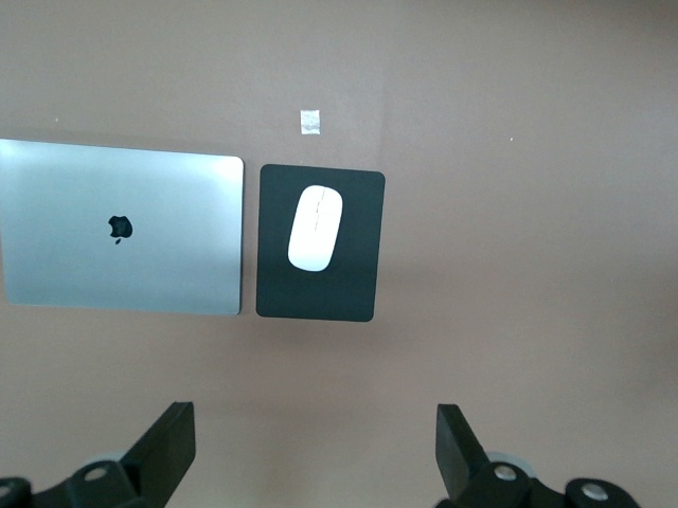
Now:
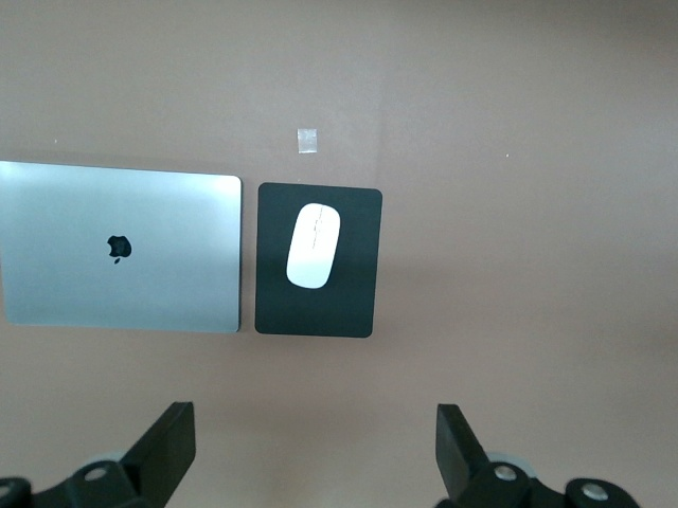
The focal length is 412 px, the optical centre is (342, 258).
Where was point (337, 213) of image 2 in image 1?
[339, 195]
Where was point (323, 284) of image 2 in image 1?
[325, 267]
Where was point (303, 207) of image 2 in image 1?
[305, 189]
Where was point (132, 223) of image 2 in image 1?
[134, 204]
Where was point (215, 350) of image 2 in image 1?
[216, 333]
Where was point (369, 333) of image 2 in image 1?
[370, 318]
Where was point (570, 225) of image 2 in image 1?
[574, 211]
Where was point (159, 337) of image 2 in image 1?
[159, 319]
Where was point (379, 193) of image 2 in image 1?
[382, 175]
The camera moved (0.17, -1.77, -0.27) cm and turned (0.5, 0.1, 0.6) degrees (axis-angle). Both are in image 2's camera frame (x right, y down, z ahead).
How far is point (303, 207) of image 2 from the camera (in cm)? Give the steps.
Match in image 1: (305, 189)
Lens distortion: small
With the camera's turn undone = (305, 189) rotated by (-0.5, -0.1, -0.6) degrees = (304, 193)
Shift in y = 193 - 207 = -14 px
Pixels from centre = 193 - 258 = -65 px
Depth = (focal length · move down - pixels from centre · move ahead) / shift = (412 · (-1.77) - (-65) · (-0.27)) / (-14) = (-729.24 - 17.55) / (-14) = -746.79 / (-14) = 53.3 cm
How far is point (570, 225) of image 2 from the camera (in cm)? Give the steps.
Match in image 1: (574, 211)
Lens distortion: small
With the camera's turn undone = (574, 211) rotated by (-0.5, -0.1, -0.6) degrees = (572, 212)
Shift in y = 212 - 225 = -13 px
Pixels from centre = 212 - 258 = -46 px
Depth = (focal length · move down - pixels from centre · move ahead) / shift = (412 · (-1.77) - (-46) · (-0.27)) / (-13) = (-729.24 - 12.42) / (-13) = -741.66 / (-13) = 57.1 cm
